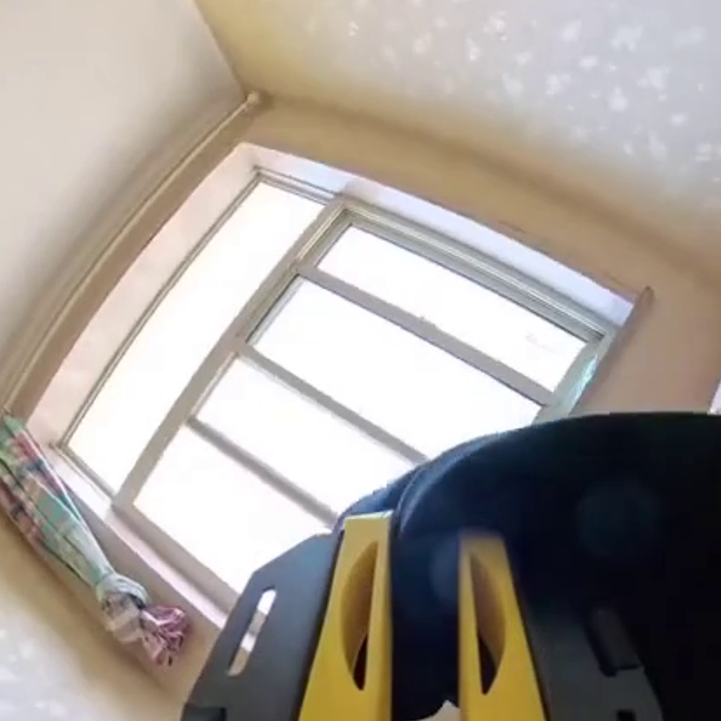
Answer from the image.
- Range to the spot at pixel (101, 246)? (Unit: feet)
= 7.7
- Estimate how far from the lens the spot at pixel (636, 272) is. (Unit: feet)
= 5.7
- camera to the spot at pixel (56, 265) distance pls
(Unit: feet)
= 7.5
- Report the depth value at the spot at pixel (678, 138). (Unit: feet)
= 4.4
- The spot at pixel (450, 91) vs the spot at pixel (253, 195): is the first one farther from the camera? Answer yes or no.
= no
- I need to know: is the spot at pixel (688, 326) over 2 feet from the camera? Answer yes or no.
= yes
